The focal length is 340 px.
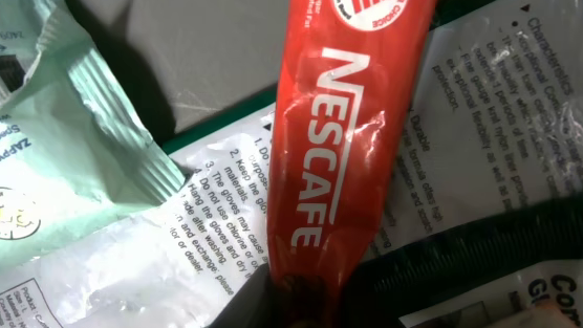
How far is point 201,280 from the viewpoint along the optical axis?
9.6 cm

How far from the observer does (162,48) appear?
0.291 ft

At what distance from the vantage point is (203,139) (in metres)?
0.090

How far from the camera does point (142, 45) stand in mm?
89

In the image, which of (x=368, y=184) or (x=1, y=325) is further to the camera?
(x=1, y=325)

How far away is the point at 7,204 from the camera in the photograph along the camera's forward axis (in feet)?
0.254

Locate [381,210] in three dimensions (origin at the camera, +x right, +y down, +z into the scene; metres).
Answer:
(0.021, 0.011, 0.078)

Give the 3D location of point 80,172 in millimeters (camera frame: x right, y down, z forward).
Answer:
(-48, 2, 78)

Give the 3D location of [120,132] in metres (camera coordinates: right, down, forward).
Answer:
(-0.041, -0.008, 0.084)

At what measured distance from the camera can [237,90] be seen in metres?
0.090

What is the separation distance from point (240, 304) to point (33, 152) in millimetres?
56

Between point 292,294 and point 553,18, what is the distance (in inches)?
3.63

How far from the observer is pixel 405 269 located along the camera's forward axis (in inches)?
3.68

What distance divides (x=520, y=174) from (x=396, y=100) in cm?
4.3

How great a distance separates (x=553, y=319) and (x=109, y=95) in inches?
5.04

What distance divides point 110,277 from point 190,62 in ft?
0.208

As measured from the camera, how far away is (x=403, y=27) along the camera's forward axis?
0.067m

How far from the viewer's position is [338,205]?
0.251 ft

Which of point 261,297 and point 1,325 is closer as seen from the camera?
point 261,297

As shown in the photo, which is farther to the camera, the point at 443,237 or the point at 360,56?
the point at 443,237

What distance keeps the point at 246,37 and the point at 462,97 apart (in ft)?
0.186
